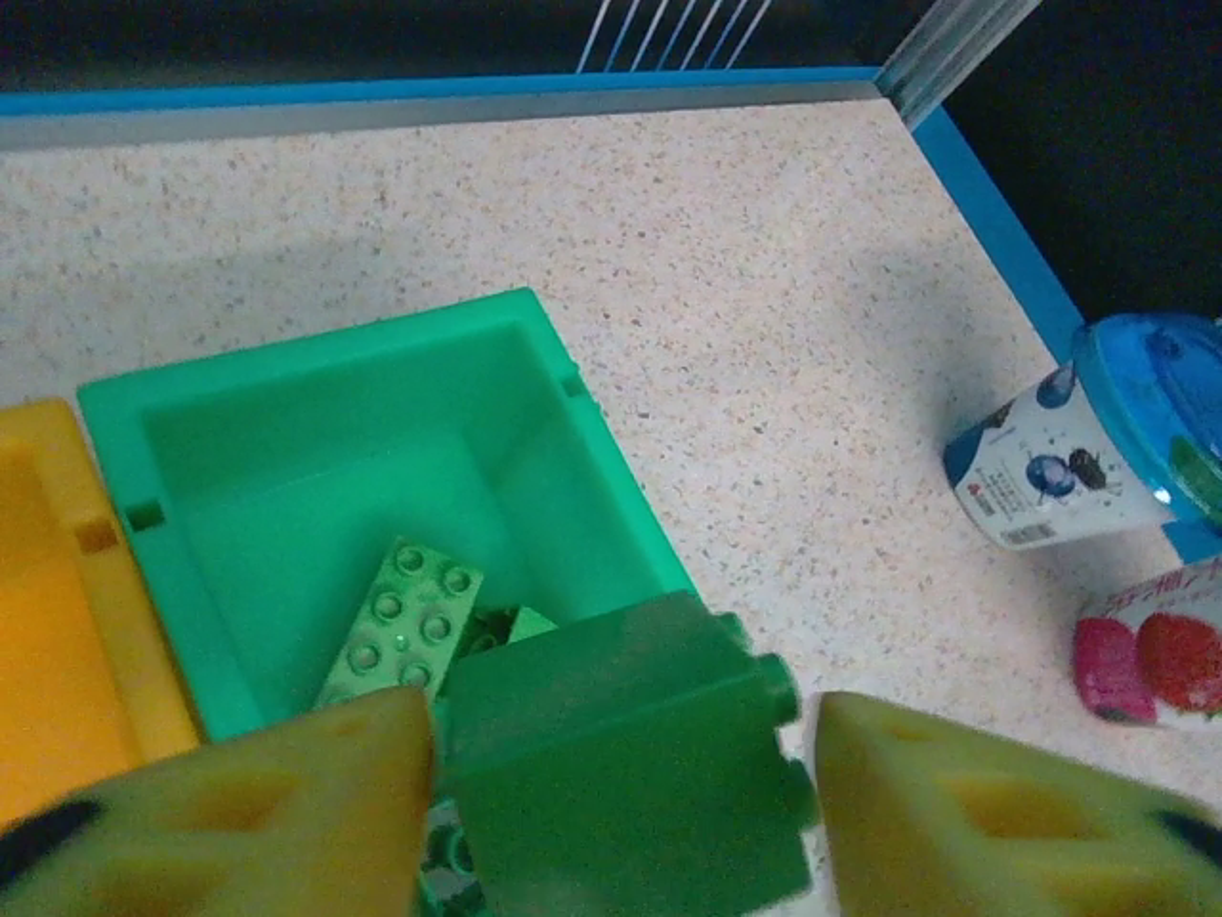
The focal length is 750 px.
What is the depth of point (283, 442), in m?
0.216
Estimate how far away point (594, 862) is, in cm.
8.4
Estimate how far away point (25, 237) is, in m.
0.248
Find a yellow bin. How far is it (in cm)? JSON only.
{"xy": [58, 612], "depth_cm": 21.0}
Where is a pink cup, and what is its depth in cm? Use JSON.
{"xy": [1146, 650], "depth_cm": 32.9}
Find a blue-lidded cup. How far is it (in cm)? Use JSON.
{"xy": [1051, 459], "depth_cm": 32.3}
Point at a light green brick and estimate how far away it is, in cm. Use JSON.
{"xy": [405, 621], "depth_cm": 22.6}
